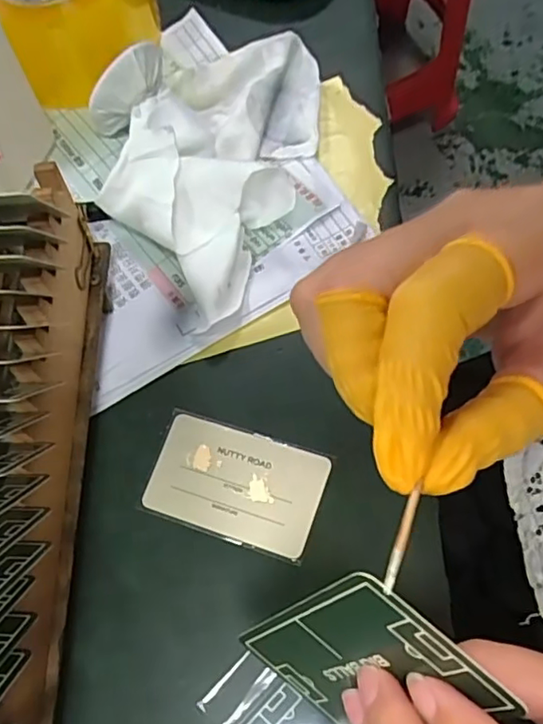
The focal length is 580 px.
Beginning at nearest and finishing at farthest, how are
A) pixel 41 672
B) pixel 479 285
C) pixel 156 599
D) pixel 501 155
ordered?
pixel 479 285 < pixel 41 672 < pixel 156 599 < pixel 501 155

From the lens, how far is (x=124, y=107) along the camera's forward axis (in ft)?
1.195

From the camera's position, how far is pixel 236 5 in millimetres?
435

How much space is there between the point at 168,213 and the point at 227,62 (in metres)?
0.114

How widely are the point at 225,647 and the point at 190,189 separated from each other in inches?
9.41

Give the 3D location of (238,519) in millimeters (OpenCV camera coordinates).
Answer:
(-18, 81, 278)

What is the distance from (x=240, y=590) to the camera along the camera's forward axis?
10.20 inches

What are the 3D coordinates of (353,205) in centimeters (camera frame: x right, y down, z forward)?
(4.0, -7.9, 36.0)

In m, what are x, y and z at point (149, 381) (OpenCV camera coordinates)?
(-0.069, 0.014, 0.313)

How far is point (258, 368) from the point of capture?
319 mm

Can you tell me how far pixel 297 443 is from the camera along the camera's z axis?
0.974 feet

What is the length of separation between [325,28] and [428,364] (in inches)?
13.29

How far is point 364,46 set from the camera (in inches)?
16.48

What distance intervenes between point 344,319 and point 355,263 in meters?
0.016

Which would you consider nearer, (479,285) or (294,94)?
(479,285)

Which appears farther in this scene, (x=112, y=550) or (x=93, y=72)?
(x=93, y=72)

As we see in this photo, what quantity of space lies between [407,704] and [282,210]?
25.1 cm

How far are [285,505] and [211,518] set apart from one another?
37 millimetres

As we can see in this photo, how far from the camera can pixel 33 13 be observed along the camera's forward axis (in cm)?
35.7

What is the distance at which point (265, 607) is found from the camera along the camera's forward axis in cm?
25.1

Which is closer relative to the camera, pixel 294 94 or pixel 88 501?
pixel 88 501

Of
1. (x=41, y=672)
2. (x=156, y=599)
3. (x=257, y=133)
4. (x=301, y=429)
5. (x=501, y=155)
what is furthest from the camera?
(x=501, y=155)

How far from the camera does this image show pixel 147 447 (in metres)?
0.296
